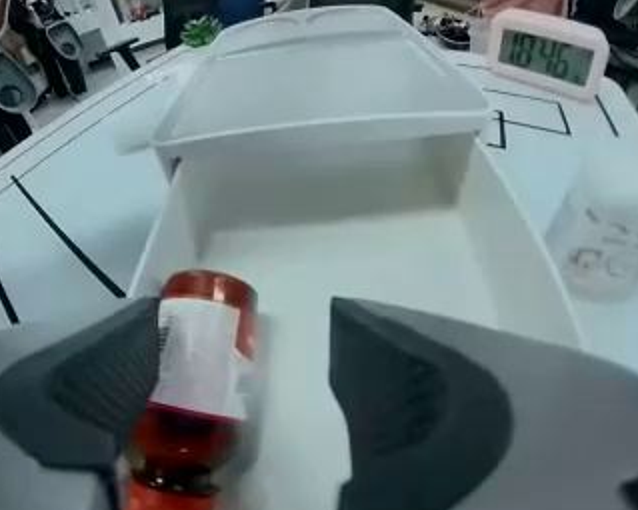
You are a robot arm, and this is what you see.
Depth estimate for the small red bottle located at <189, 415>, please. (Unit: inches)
approximately 4.2 in
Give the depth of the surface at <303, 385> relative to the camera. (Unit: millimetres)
approximately 147 mm
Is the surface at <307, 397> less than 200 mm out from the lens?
yes
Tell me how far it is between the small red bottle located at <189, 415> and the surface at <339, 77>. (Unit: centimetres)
approximately 21.4 cm
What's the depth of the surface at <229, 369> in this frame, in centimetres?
approximately 11.5 cm
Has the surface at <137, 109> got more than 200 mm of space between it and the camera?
yes
